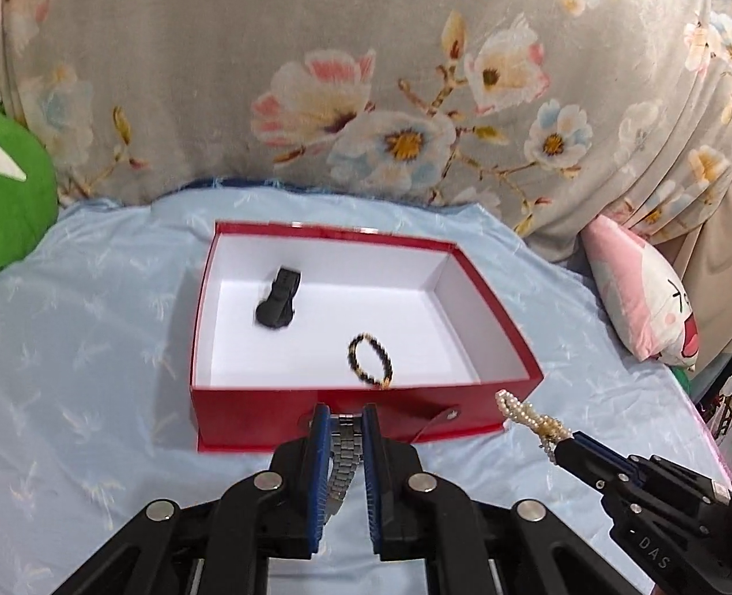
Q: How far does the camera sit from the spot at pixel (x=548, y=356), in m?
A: Roughly 0.504 meters
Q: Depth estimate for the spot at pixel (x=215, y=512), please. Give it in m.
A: Roughly 0.062 meters
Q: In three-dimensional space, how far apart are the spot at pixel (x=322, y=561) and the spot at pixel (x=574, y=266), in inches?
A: Roughly 34.2 inches
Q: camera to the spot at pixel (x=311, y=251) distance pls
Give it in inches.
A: Roughly 17.6 inches
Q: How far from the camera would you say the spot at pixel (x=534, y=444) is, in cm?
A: Roughly 36.1 centimeters
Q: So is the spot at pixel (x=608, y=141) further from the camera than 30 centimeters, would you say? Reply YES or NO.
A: YES
